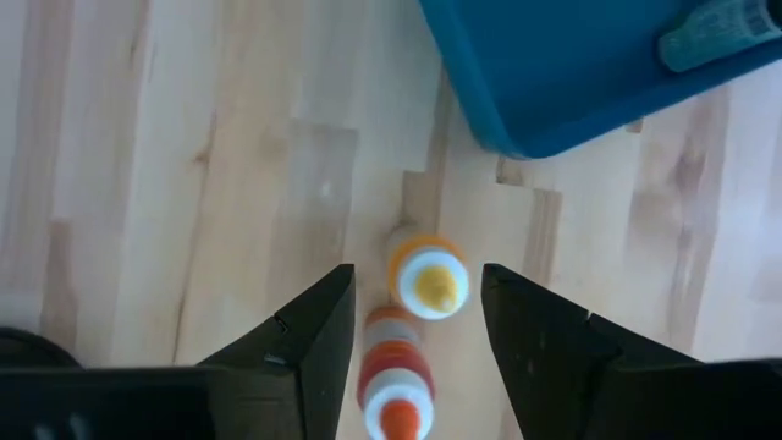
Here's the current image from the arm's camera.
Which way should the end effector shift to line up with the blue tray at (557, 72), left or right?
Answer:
For alignment with the blue tray at (557, 72), the direction of travel is right.
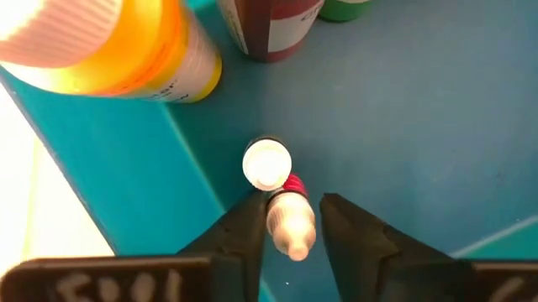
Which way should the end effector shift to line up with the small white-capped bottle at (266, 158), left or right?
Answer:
For alignment with the small white-capped bottle at (266, 158), the direction of travel is left.
